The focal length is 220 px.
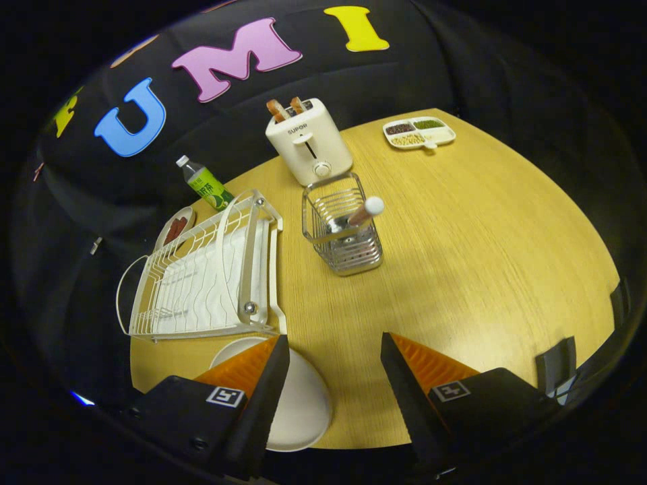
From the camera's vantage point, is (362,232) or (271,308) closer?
(362,232)

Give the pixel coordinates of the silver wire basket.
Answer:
(344, 233)

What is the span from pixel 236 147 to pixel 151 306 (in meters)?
0.631

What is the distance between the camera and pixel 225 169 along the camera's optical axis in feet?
2.332

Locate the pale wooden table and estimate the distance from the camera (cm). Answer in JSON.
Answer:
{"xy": [470, 269], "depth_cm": 21.0}

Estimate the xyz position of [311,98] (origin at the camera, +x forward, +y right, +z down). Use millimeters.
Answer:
(558, -47, -529)

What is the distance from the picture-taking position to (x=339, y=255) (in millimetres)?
235

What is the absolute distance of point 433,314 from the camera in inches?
7.83

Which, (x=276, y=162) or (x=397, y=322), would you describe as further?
(x=276, y=162)

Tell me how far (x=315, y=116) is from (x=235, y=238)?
304 millimetres

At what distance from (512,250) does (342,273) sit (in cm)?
21.9

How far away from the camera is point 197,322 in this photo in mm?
333

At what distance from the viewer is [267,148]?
681 millimetres

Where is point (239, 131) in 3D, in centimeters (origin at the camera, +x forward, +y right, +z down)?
(60.5, -28.0, -42.4)

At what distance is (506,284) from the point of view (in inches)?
6.97

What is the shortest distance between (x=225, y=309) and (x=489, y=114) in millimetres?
1032

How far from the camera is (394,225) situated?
0.296 metres

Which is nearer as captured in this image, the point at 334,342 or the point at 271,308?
the point at 334,342

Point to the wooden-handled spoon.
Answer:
[364, 211]

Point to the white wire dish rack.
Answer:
(200,277)

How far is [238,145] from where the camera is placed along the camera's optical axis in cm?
64.6

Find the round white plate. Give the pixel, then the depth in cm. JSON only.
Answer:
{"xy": [302, 405], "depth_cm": 18.1}
